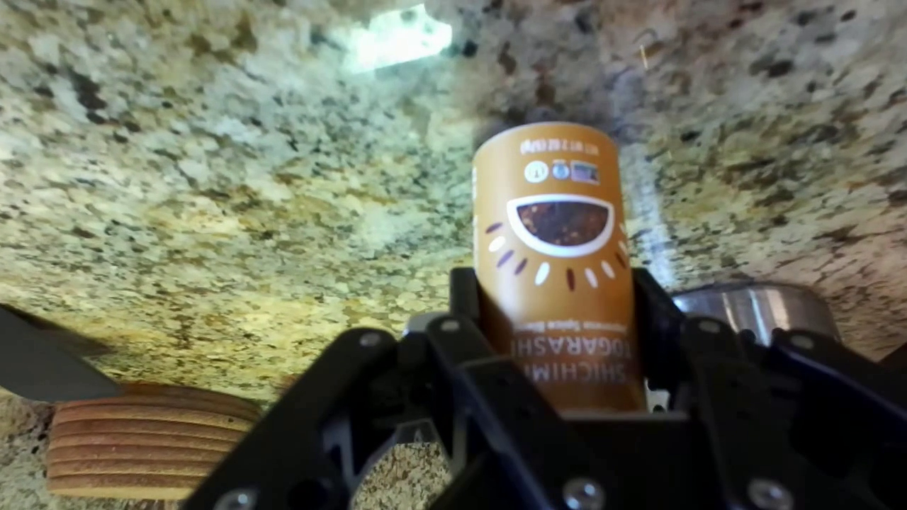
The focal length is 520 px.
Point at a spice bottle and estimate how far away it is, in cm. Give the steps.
Pixel: (557, 234)
Edges: (477, 278), (628, 262)
Apparent size = √((628 − 477)² + (278 − 262)²) = 152 px
Physical size ≈ 4.4 cm
Distance = focal length × physical size ÷ apparent size = 520 × 4.4 ÷ 152 = 15.1 cm
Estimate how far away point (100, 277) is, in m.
0.27
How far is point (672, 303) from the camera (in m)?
0.14
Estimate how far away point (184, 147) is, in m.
0.18
